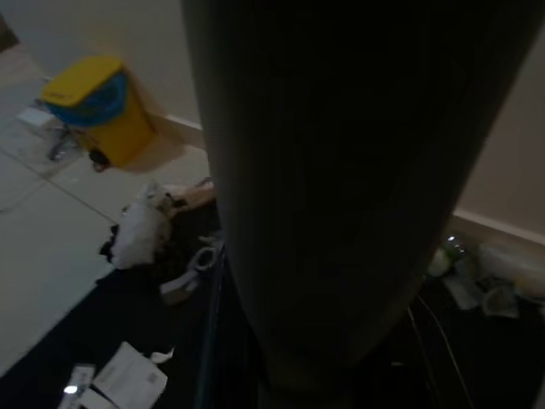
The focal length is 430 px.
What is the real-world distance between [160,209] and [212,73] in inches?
34.66

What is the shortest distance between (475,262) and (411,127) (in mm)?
719

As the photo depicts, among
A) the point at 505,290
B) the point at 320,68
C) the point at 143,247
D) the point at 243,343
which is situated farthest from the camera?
the point at 143,247

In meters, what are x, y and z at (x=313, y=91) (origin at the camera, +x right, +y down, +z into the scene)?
(0.004, -0.012, 0.043)

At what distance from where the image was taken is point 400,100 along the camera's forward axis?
1.68 inches

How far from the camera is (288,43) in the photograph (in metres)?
0.041

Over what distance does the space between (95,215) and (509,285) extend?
0.892 meters

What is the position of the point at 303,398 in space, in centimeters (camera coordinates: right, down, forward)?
(0.5, 3.5, 7.6)

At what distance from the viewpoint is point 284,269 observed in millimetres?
60

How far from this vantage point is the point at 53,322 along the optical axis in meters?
0.839

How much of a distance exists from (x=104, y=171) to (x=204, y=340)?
3.847 ft

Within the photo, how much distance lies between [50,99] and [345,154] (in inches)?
45.62

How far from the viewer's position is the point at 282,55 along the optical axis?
0.042 metres

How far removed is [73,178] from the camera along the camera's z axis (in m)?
1.154

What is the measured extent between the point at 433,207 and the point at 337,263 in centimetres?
1.5

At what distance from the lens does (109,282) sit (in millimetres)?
870

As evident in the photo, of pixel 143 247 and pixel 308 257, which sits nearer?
pixel 308 257

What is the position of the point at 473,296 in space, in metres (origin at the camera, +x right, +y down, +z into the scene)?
(0.315, 0.144, 0.652)

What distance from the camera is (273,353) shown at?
67mm

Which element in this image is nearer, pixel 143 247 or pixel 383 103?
pixel 383 103

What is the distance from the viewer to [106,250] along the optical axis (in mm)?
860

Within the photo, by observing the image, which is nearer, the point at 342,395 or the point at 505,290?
the point at 342,395

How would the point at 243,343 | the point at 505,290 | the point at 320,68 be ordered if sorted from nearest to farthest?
the point at 320,68 < the point at 243,343 < the point at 505,290
